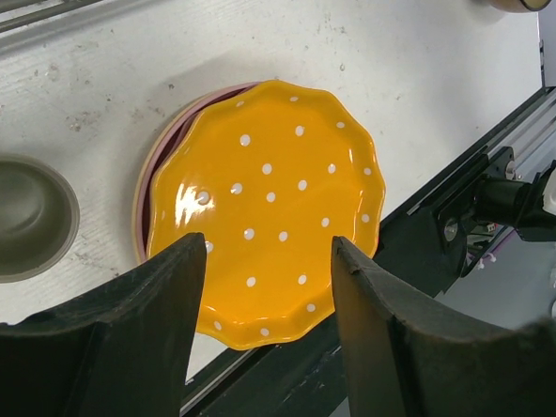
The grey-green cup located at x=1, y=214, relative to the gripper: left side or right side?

left

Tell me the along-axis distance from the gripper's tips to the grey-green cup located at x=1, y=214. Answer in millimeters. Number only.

60

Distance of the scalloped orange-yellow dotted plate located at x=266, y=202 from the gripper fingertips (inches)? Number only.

6.0

